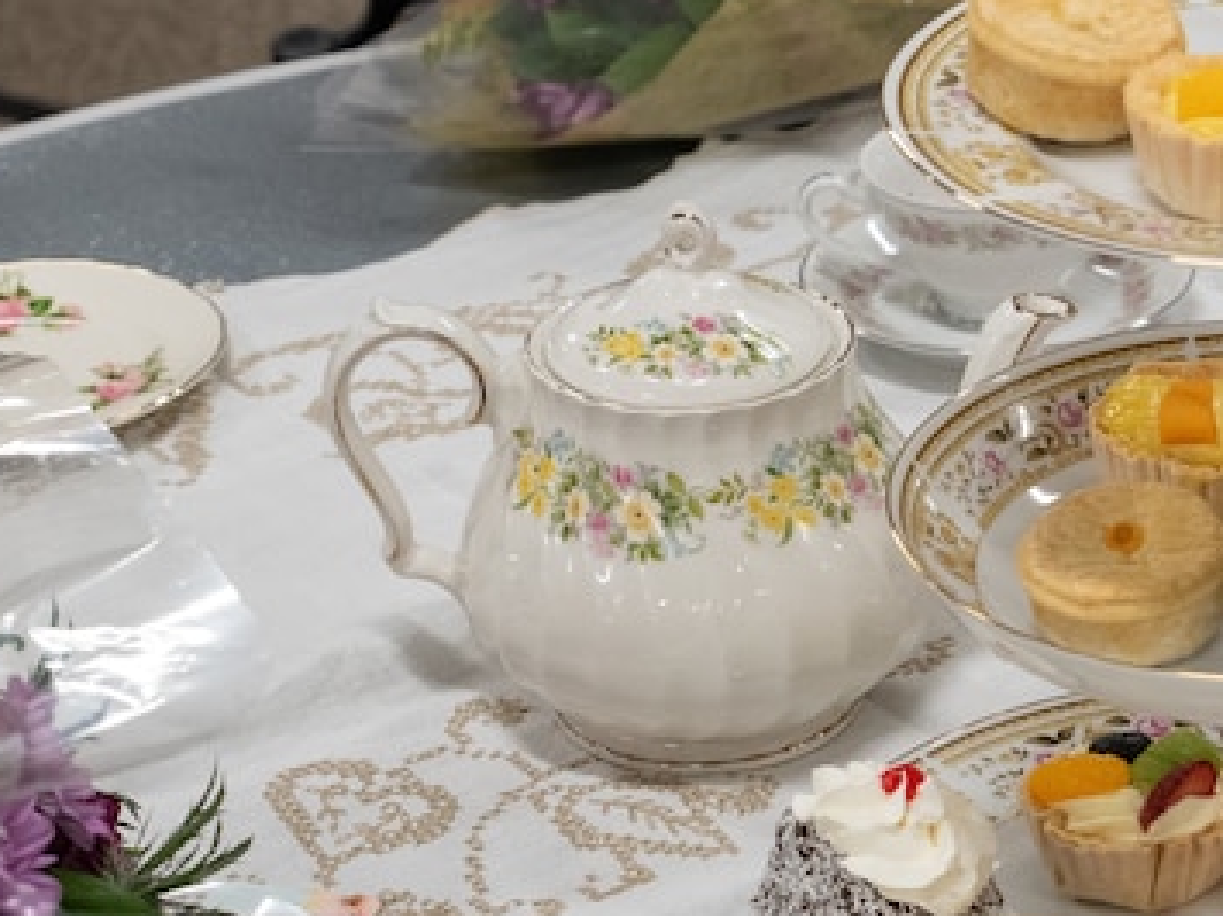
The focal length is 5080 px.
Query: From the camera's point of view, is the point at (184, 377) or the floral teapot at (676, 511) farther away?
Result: point at (184, 377)
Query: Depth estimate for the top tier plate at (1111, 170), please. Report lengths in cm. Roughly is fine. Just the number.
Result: 134
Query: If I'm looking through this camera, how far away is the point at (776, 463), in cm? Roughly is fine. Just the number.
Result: 149
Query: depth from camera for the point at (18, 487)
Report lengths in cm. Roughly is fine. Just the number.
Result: 138
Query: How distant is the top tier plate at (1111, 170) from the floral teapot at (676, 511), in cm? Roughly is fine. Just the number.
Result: 21
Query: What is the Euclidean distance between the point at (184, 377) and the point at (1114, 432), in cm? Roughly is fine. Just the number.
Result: 45
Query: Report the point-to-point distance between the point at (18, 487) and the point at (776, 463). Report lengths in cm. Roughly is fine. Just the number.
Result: 23
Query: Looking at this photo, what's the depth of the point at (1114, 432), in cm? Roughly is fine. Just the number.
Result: 141
